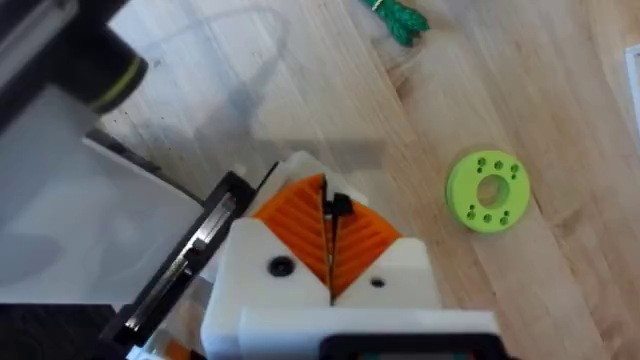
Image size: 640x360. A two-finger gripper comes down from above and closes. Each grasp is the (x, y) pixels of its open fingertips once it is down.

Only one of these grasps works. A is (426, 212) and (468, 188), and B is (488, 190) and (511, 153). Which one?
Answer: B

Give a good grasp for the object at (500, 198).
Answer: [[483, 189], [493, 141]]

